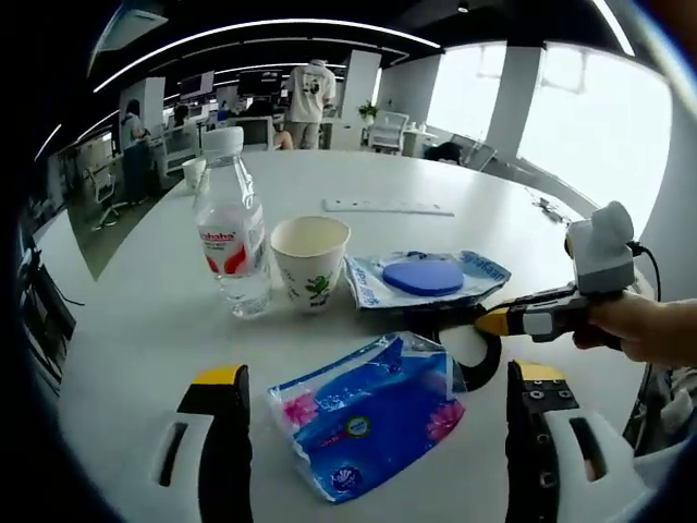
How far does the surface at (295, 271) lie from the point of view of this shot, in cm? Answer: 18.5 centimetres.
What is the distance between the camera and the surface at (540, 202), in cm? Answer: Somewhere near 91.2 centimetres.
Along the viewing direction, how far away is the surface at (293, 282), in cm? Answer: Maybe 19.6 centimetres.
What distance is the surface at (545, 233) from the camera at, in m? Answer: Maybe 0.564 metres.
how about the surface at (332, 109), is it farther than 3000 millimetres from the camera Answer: yes
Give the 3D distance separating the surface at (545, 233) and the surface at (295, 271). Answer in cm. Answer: Best guess: 72.5 centimetres.
